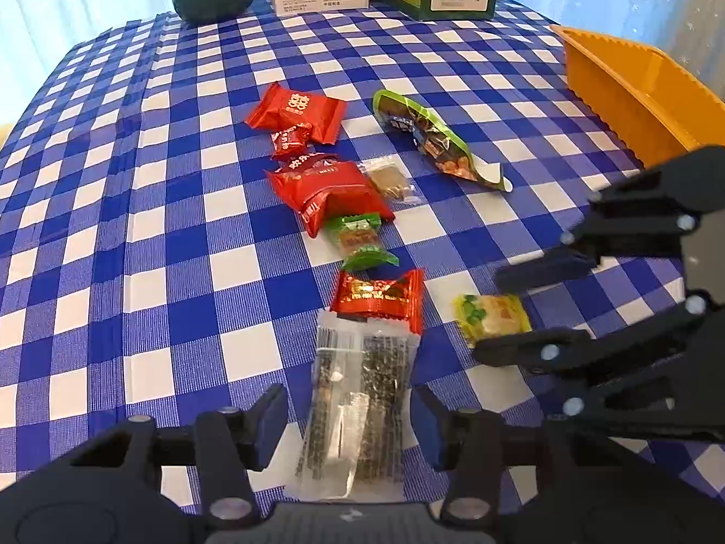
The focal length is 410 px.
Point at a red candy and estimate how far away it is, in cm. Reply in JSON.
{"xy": [380, 297], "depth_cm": 19.5}
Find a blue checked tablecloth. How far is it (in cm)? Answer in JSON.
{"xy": [154, 287], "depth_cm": 21.8}
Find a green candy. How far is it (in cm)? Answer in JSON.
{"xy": [361, 237], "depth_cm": 22.2}
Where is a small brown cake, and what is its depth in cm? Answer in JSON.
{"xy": [389, 178], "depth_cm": 25.4}
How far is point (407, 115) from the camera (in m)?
0.264
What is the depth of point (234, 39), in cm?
41.6
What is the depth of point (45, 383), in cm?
18.1
